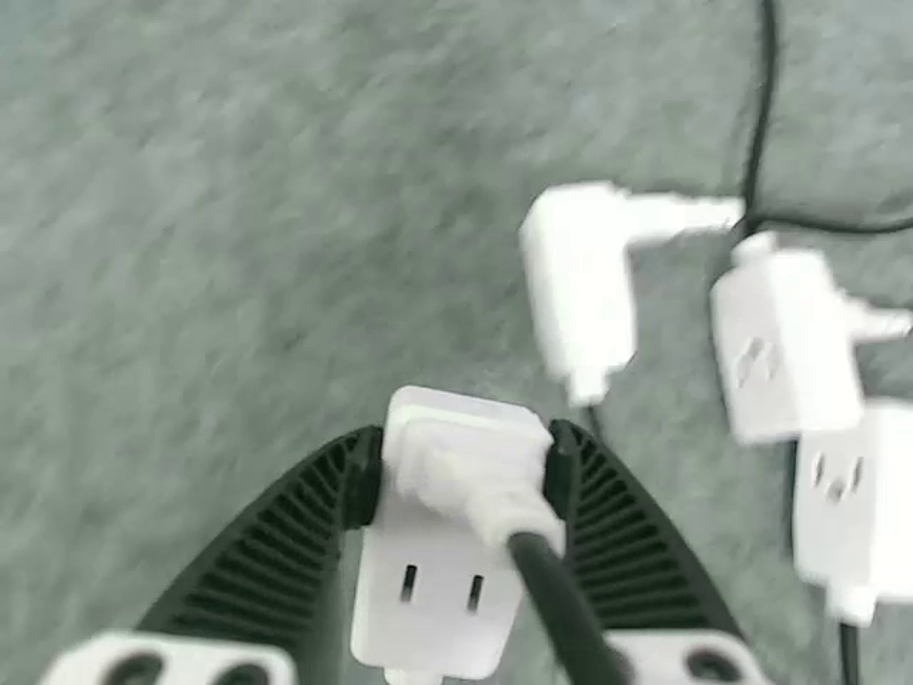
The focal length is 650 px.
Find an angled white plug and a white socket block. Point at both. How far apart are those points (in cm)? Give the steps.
Angled white plug: at (853, 474), depth ~ 16.9 cm
White socket block: at (778, 307), depth ~ 17.3 cm
Offset in the image plane ~ 4.7 cm
Depth offset = 17.3 - 16.9 = 0.4 cm
Straight-line distance = sqrt(offset in the image plane**2 + depth offset**2) = sqrt(4.7**2 + 0.4**2) = 4.7 cm
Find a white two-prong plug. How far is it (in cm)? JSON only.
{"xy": [438, 592], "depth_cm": 12.5}
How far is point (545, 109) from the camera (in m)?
0.20
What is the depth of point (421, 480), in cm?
11.5
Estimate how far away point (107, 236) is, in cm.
18.7
